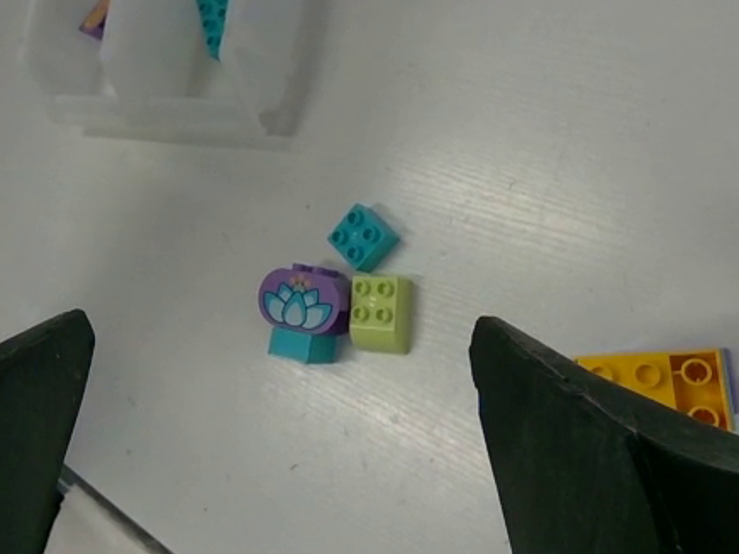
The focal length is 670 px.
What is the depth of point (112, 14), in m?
0.494
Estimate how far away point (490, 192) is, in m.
0.398
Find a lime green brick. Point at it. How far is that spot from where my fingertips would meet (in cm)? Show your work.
Where the fingertips would meet: pixel (276, 330), depth ≈ 14.9 cm
Lime green brick: pixel (380, 327), depth ≈ 40.7 cm
Ahead = object depth − fingertip depth = 40.7 − 14.9 = 25.8 cm
Right of the fingertips ≈ 5.4 cm
Down from the fingertips ≈ 3.1 cm
Distance = √(ahead² + right² + down²) = √(25.8² + 5.4² + 3.1²) = 26.5 cm
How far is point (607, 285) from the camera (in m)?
0.356
